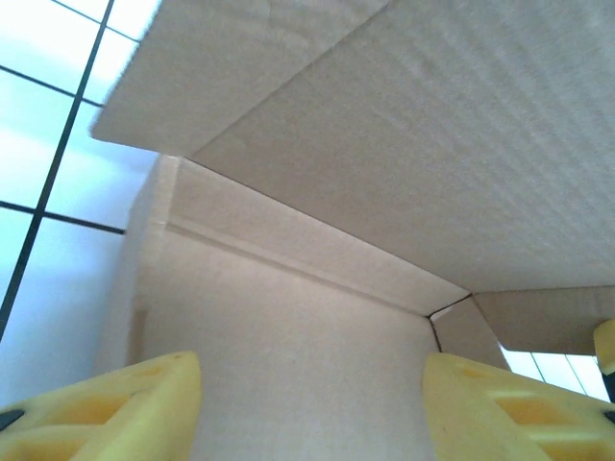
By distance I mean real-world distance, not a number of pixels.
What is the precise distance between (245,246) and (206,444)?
0.368 ft

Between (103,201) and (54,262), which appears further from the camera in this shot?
(103,201)

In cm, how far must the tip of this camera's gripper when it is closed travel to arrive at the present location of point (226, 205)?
12.6

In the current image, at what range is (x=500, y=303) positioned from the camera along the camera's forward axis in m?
0.312

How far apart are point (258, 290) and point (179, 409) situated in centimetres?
16.6

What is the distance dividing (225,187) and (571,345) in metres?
0.273

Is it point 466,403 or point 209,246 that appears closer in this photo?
point 466,403

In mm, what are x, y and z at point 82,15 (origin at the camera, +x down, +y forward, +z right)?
(-175, 303, -180)

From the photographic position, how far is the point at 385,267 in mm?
274

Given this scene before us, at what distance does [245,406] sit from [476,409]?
16.5 centimetres

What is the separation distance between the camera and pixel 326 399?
24.0 cm

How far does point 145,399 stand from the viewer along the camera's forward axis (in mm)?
68

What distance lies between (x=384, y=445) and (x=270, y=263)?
0.462 ft

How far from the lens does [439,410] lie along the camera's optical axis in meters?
0.084

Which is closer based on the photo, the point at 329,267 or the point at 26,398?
the point at 26,398

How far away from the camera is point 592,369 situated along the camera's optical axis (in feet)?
1.786

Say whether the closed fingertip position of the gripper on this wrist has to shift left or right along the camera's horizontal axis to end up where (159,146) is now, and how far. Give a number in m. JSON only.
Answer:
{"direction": "left", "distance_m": 0.060}

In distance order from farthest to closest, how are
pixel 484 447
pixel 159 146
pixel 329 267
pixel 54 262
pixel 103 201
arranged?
1. pixel 329 267
2. pixel 103 201
3. pixel 54 262
4. pixel 159 146
5. pixel 484 447

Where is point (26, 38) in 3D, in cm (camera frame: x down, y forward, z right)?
(-13.2, 25.7, -19.0)

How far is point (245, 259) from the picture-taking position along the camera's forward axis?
250 millimetres

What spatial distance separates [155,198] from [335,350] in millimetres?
169

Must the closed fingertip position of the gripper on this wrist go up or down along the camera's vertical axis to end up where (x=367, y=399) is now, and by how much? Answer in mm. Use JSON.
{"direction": "down", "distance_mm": 80}

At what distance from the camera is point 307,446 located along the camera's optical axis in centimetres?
21.5

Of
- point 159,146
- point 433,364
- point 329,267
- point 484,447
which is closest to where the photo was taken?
point 484,447

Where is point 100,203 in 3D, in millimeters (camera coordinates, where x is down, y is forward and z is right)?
(-17, 222, -120)

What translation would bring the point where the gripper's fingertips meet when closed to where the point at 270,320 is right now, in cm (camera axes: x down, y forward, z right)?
(2.2, 14.9, -2.4)

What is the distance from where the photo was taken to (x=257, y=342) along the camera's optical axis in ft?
0.750
